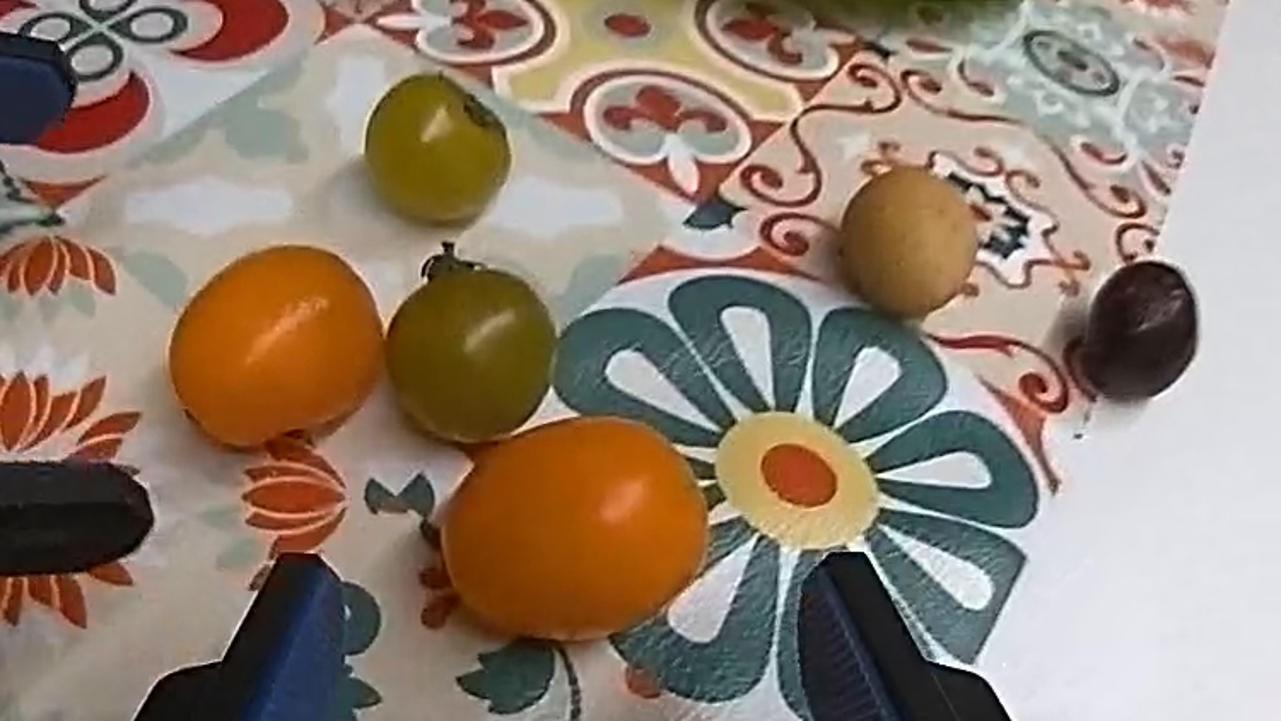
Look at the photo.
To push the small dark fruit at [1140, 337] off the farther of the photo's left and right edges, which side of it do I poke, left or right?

right

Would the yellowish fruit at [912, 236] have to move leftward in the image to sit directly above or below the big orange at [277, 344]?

yes

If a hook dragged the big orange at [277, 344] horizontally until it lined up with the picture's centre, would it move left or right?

right

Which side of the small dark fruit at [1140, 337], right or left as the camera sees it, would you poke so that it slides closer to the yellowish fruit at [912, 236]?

right

